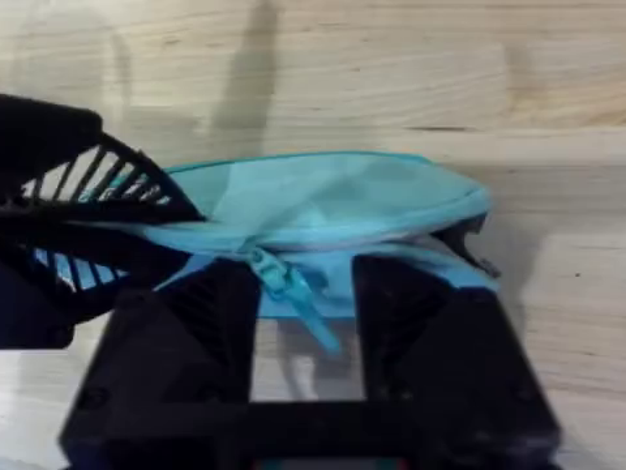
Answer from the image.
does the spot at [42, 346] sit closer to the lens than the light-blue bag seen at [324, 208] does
yes

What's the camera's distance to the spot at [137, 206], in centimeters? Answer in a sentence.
Along the camera's viewing axis, the spot at [137, 206] is 18.9 cm out.

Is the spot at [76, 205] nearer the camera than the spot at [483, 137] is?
yes

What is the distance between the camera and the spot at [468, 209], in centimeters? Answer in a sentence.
The spot at [468, 209] appears at a camera distance of 21.1 cm.

